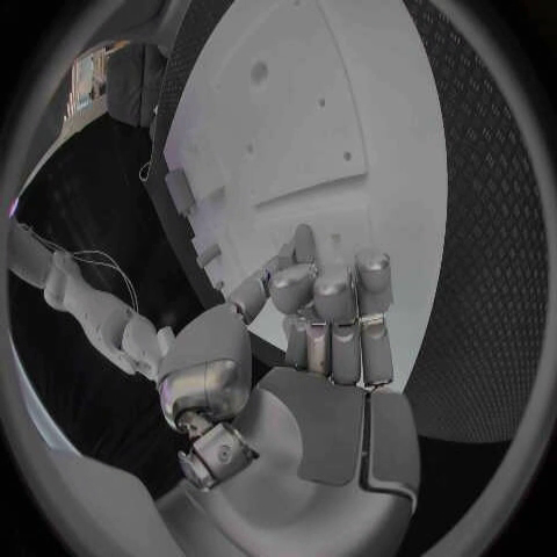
Comparing how far point column 305, row 222 and point column 363, row 181 are from the camera, the nearer is point column 363, row 181.
As the crow flies, point column 218, row 131 to point column 180, row 233 is 32.8 cm.
Checking point column 147, row 182 against point column 243, row 118, the farther from the camera turns out to be point column 147, row 182.
The Euclidean distance from point column 147, row 182 to point column 305, row 222 measures 59.8 cm.
The camera depth at point column 420, row 275 is 8.8 cm.
From where the picture was taken, point column 180, row 233 is about 38.4 cm away.
